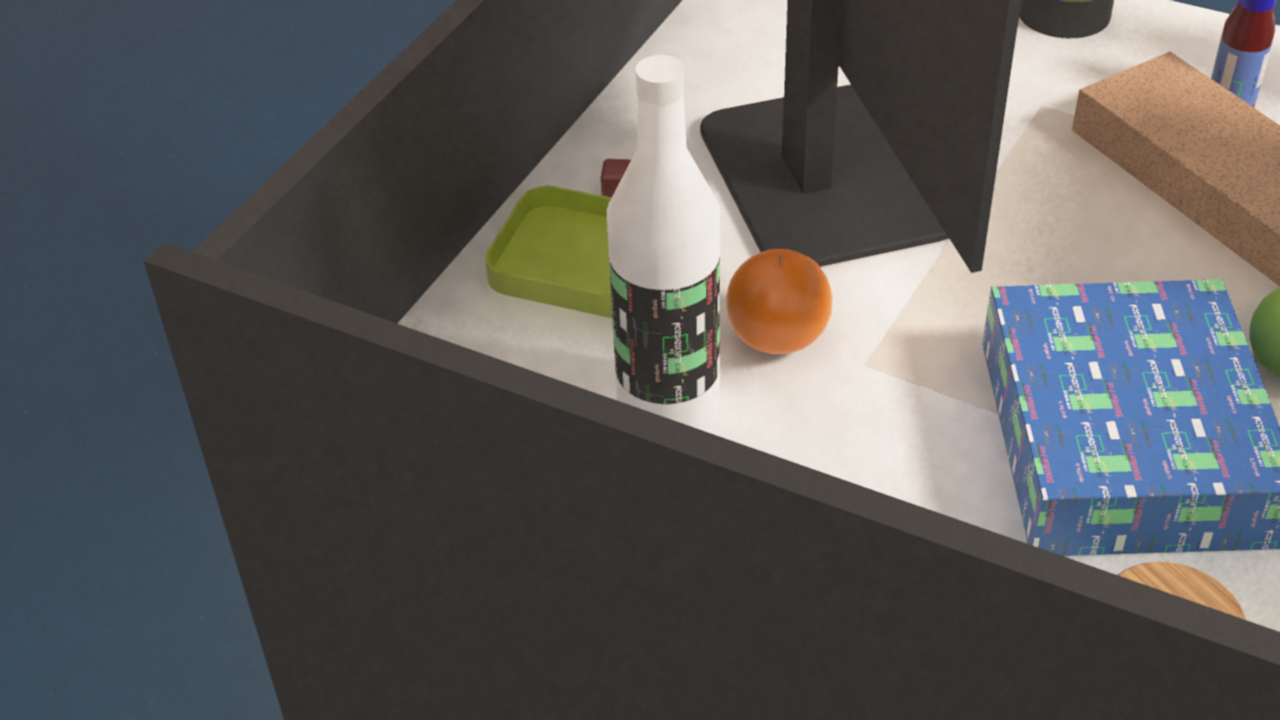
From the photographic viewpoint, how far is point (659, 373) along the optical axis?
1.203 meters

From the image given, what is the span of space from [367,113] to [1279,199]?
2.347 ft

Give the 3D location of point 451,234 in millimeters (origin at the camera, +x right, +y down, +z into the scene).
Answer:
(-152, -101, 1388)

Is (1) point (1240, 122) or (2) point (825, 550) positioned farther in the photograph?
(1) point (1240, 122)

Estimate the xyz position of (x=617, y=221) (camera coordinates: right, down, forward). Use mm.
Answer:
(-15, -91, 1133)

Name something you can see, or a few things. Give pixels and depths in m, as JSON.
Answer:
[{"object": "bottle", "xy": [665, 262], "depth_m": 1.131}]

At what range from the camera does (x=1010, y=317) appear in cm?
124.8

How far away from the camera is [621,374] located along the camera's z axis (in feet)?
4.036

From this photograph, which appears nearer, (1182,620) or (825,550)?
(1182,620)

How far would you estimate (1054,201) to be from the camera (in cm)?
143.6

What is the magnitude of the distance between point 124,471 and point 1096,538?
161.3cm

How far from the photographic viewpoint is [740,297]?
50.26 inches

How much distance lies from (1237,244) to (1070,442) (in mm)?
323

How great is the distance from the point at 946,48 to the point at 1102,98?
1.234ft

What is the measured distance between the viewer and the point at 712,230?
1.135 metres

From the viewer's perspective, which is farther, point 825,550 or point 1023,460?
point 1023,460

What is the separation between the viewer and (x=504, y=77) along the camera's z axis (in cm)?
138.8

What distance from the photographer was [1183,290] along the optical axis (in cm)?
126.4
